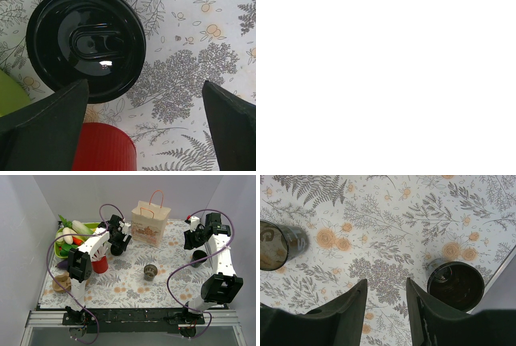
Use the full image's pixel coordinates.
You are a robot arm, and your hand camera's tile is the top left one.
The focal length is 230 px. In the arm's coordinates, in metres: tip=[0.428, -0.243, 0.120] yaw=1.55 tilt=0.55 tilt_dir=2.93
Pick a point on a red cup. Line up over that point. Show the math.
Red cup: pixel (105, 159)
Spot straight below the gripper: (141, 66)
Gap right in the image ≈ -0.036 m
Gap up in the image ≈ -0.104 m
Image right, in the arm's axes = (cos(yaw), sin(yaw)) = (cos(1.55), sin(1.55)) = (0.021, 1.000)
Image up, in the arm's axes = (-sin(yaw), cos(yaw)) = (-1.000, 0.021)
Move = gap right · image right + gap up · image up = -0.036 · (0.021, 1.000) + (-0.104) · (-1.000, 0.021) = (0.103, -0.038) m
Target = tip + move = (0.428, -0.243) + (0.103, -0.038) = (0.531, -0.281) m
Distance to move = √(0.103² + (-0.038)²) = 0.110 m
Lined up to begin with (within 0.02 m)? 0.110 ≥ 0.02, so no
